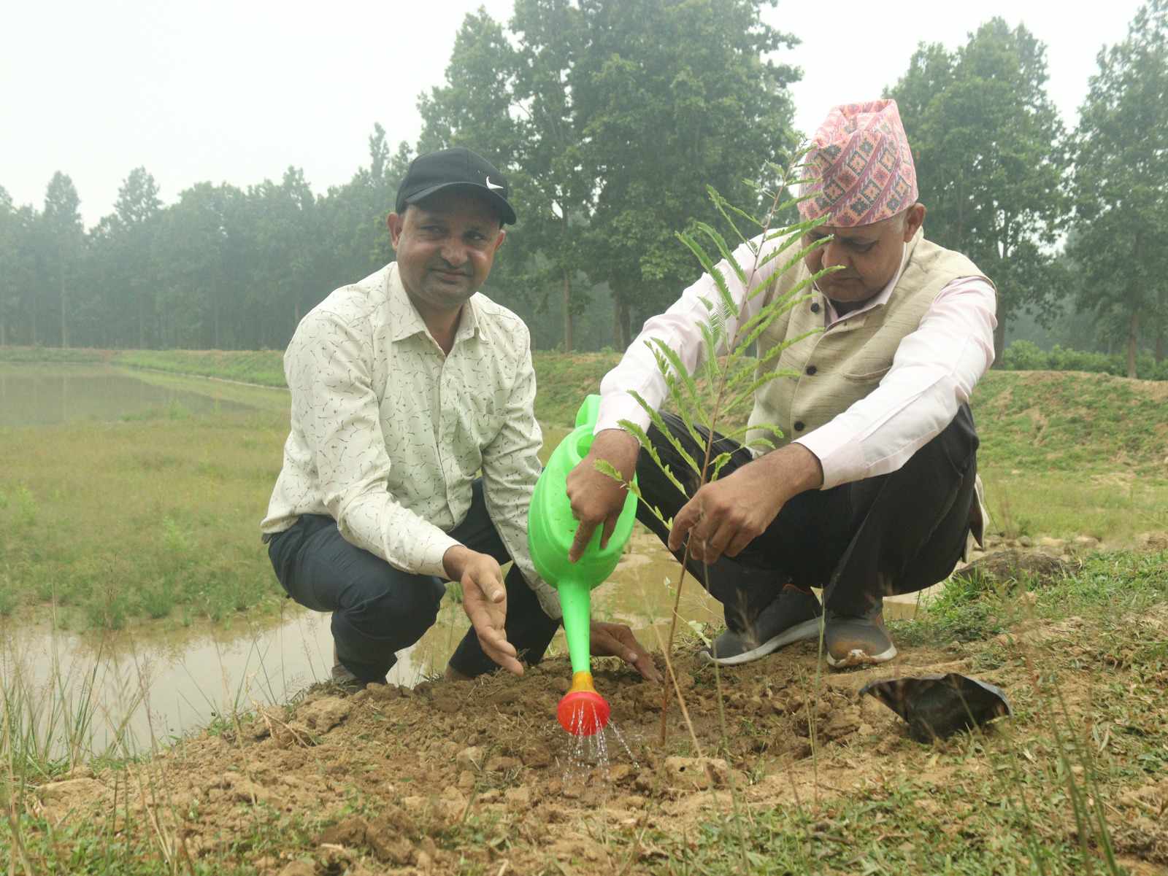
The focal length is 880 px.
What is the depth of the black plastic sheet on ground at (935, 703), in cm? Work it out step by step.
Edges: (860, 692), (1009, 713)
Physical size: about 30.9 cm
Size in pixels = sqrt((1009 - 860)^2 + (713 - 692)^2) = 150 px
Depth = focal length * physical size / size in pixels = 880 * 30.9 / 150 = 181.3 cm
